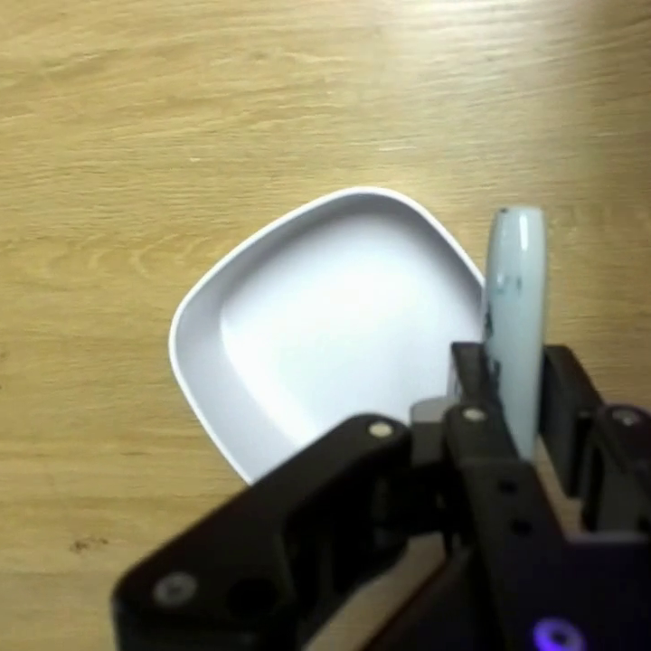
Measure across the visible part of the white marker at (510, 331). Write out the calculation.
Real span ≈ 1.4 cm
Endpoints: (485, 331), (543, 333)
Span in pixels = √((543 − 485)² + (333 − 331)²) = 58 px
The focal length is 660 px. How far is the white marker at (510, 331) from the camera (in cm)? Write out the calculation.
Depth = focal length × real span / span in pixels = 660 × 1.4 / 58 = 15.9 cm
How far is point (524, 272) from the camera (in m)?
0.159
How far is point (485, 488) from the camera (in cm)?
9.7
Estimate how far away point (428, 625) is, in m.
0.081
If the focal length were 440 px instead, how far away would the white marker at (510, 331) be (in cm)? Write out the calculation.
Depth = focal length × real span / span in pixels = 440 × 1.4 / 58 = 10.6 cm
